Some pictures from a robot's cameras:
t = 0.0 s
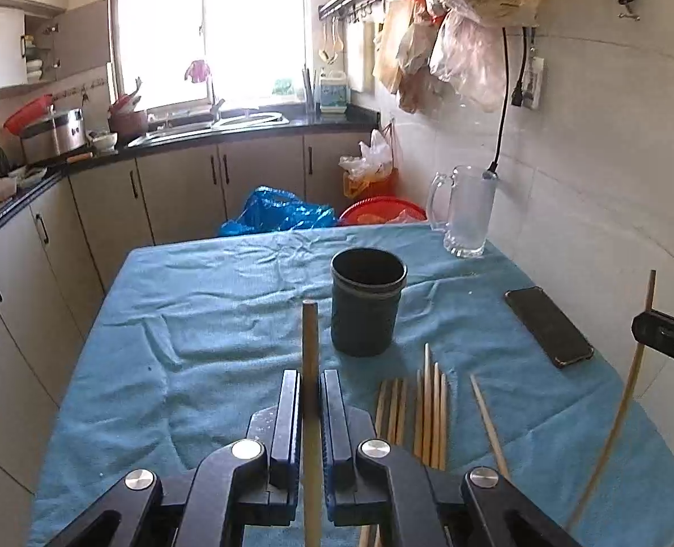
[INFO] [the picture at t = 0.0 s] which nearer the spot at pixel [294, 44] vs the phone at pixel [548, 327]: the phone at pixel [548, 327]
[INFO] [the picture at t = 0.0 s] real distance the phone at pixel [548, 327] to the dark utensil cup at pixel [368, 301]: 11.5 inches
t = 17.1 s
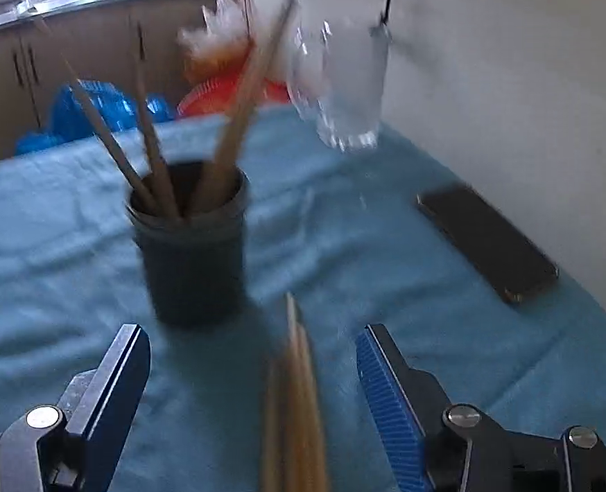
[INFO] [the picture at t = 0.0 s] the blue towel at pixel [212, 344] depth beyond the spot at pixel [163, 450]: 5.2 inches
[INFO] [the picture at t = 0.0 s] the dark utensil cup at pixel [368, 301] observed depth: 13.9 inches
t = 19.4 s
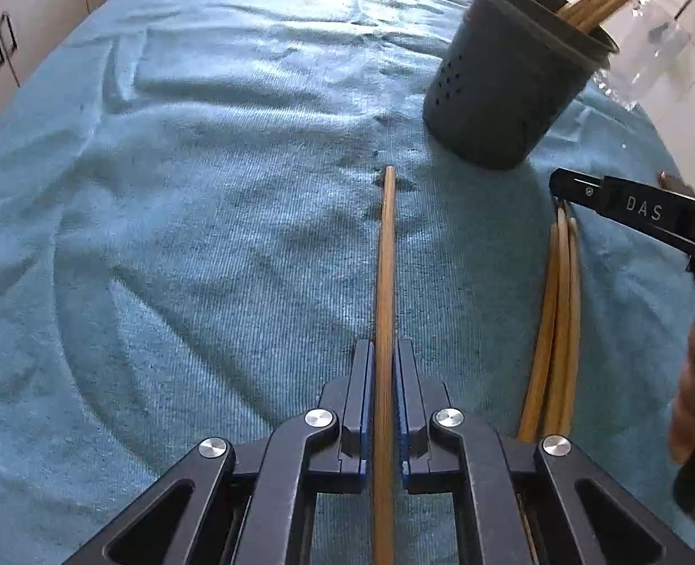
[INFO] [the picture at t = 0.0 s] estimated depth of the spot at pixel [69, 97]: 53.9 inches
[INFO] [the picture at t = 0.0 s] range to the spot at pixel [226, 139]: 52.8 inches
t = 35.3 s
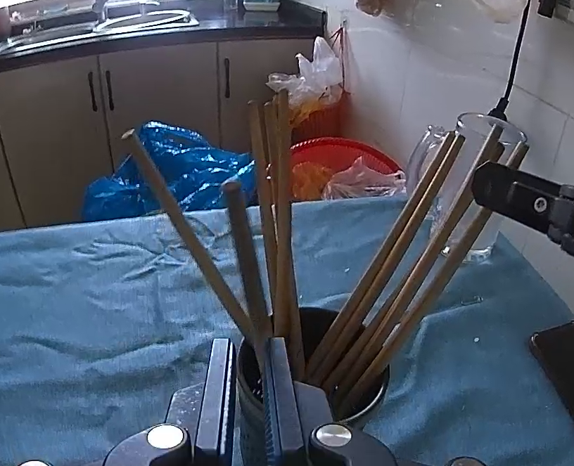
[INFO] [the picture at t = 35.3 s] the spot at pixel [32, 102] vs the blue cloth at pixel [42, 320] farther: the spot at pixel [32, 102]
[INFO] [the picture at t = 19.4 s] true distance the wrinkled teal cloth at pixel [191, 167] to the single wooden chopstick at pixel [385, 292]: 4.3 inches
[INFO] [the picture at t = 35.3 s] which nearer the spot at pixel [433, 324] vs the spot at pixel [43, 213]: the spot at pixel [433, 324]
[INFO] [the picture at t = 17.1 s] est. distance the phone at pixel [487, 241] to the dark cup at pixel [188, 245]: 11.6 inches
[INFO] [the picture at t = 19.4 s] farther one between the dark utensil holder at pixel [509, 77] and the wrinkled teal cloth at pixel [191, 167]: the wrinkled teal cloth
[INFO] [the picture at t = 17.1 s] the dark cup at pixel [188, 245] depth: 9.8 inches
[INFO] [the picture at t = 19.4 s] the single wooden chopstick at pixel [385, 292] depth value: 5.5 inches
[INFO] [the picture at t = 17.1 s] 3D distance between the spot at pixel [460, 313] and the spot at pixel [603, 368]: 5.9 inches
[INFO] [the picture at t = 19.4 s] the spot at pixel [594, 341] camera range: 6.0 inches
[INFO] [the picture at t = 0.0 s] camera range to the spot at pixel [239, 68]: 67.1 inches
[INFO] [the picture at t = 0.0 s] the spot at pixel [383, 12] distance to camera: 43.5 inches
